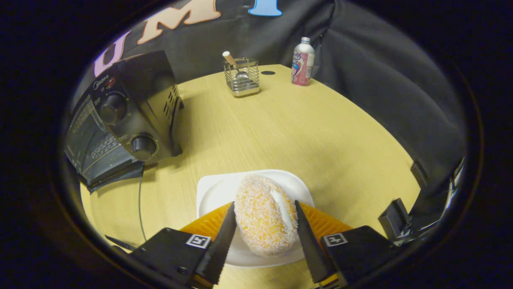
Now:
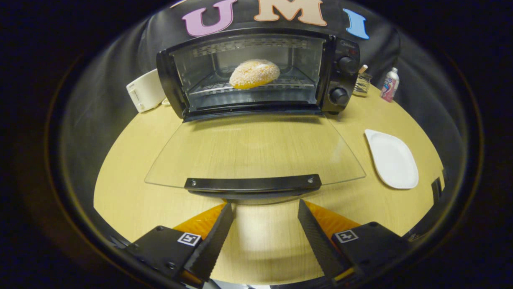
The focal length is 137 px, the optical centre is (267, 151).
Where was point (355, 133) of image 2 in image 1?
[193, 182]
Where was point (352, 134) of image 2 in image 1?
[187, 186]
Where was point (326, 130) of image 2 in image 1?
[158, 188]
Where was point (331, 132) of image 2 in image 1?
[160, 190]
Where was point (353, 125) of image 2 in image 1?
[194, 166]
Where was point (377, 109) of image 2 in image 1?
[265, 109]
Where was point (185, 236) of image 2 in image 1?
on the gripper
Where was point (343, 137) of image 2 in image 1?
[173, 195]
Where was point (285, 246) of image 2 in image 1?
out of view
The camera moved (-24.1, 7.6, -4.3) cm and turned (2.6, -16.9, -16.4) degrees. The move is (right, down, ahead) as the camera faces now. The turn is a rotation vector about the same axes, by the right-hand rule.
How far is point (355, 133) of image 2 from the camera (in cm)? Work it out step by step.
Match in image 1: (193, 182)
Lens distortion: too large to triangulate
Estimated depth ≈ 23.3 cm
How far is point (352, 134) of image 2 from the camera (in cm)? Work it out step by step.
Match in image 1: (187, 186)
Lens distortion: too large to triangulate
Estimated depth ≈ 23.1 cm
